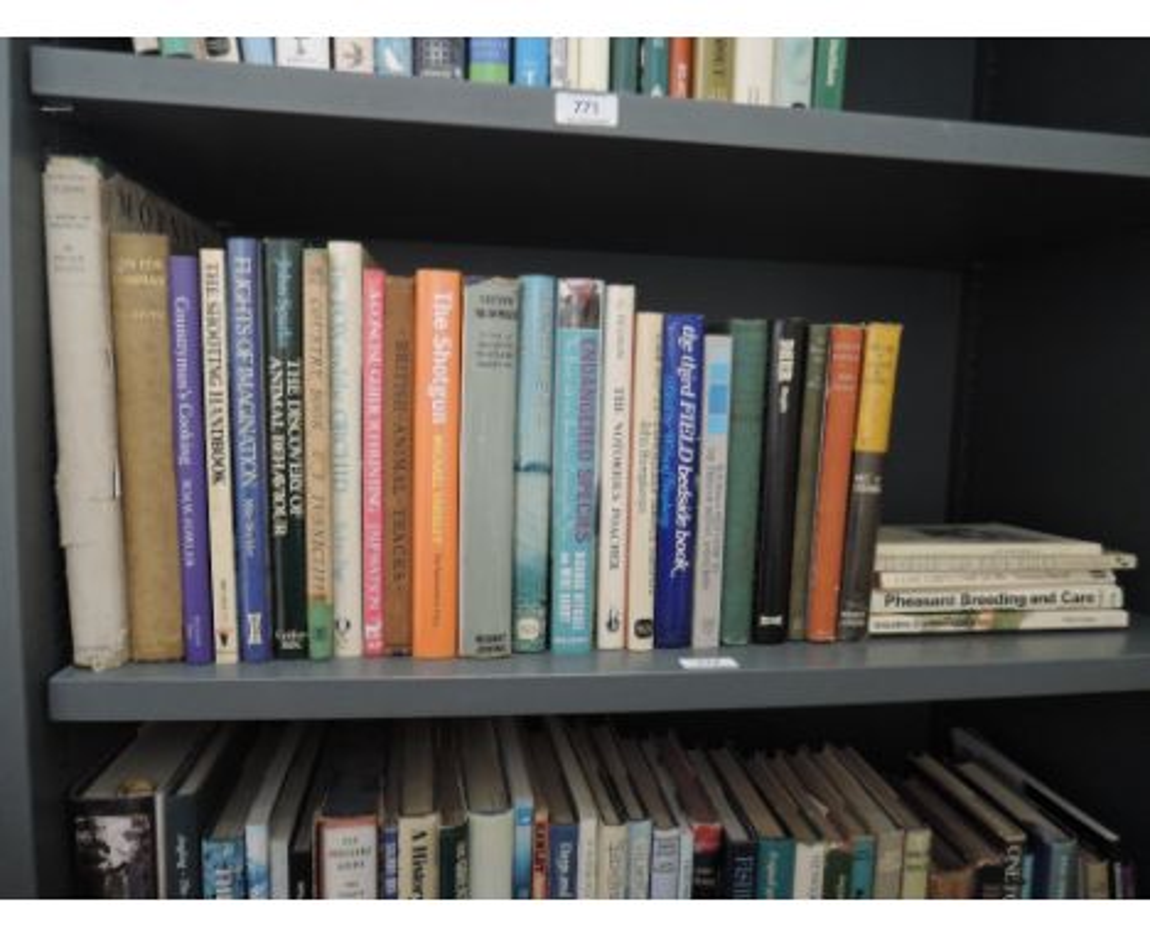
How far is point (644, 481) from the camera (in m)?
0.63
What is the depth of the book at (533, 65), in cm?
66.7
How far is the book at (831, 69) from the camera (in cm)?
74.5
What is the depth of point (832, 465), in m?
0.67
